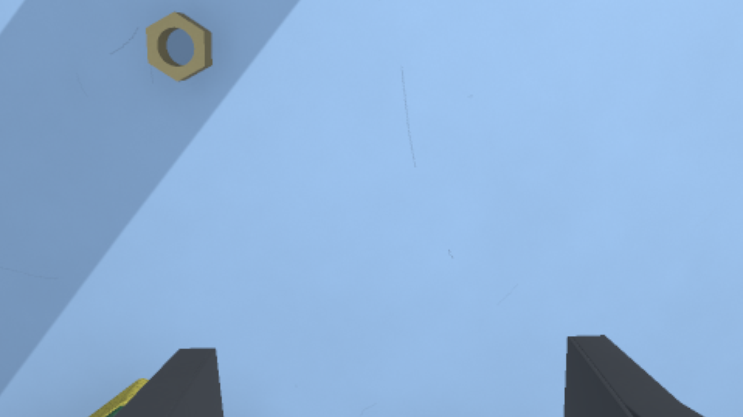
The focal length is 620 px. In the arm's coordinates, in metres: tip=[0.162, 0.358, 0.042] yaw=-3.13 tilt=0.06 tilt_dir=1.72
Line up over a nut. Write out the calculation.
Nut: at (160, 48)
Going straight down, the gripper lands at: (382, 217)
Error right in the image ≈ -0.074 m
Error up in the image ≈ 0.064 m
Image right, in the arm's axes = (cos(yaw), sin(yaw)) = (cos(-3.13), sin(-3.13)) = (-1.000, -0.012)
Image up, in the arm's axes = (-sin(yaw), cos(yaw)) = (0.012, -1.000)
Move = error right × image right + error up × image up = -0.074 × (-1.000, -0.012) + 0.064 × (0.012, -1.000) = (0.075, -0.063) m
Goal = tip + move = (0.162, 0.358) + (0.075, -0.063) = (0.237, 0.295) m
Distance to move = √(0.075² + (-0.063)²) = 0.098 m
Already lined up (within 0.02 m)? 0.098 ≥ 0.02, so no
